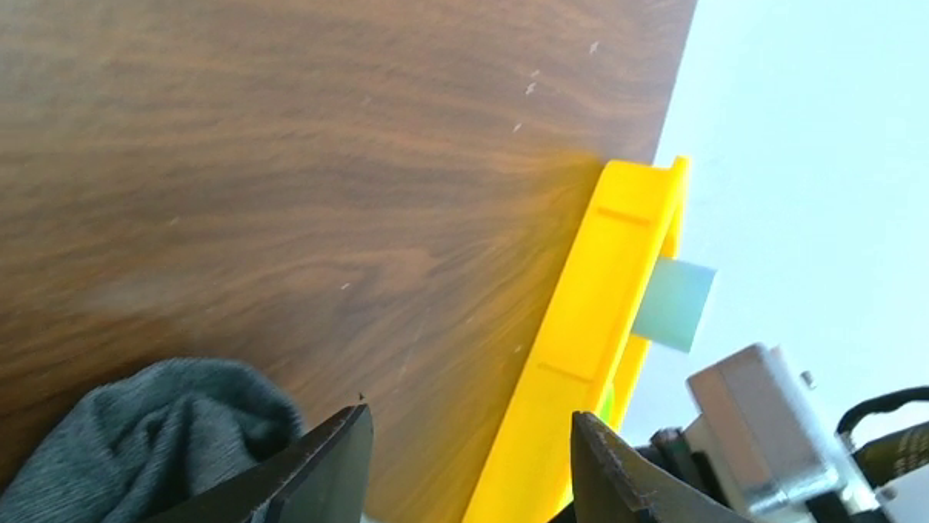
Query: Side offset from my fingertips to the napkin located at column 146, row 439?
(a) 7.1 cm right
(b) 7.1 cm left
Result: b
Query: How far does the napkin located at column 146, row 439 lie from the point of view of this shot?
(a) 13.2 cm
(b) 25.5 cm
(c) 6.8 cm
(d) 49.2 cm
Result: a
